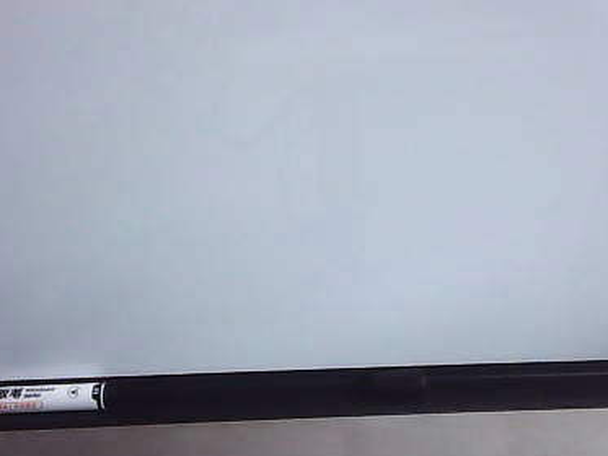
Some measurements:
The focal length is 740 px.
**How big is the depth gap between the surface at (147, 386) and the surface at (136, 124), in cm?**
7.2

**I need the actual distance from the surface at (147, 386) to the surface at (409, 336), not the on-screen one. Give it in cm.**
16.1

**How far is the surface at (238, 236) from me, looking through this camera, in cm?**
40.7

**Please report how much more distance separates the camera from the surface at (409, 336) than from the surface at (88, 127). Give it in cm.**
6.7

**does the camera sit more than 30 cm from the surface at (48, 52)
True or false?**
true

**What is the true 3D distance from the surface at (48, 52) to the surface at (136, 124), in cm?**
5.0

